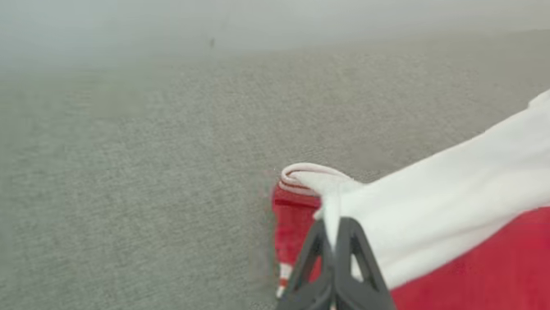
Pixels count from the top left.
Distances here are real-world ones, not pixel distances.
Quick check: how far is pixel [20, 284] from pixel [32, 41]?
26.8 centimeters
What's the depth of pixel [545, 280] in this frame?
18.8 centimeters
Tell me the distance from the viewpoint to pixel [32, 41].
35.7 centimeters
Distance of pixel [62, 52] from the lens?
37.4 centimeters
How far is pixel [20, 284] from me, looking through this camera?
15.1 centimeters
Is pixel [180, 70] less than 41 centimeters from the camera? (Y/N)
Y
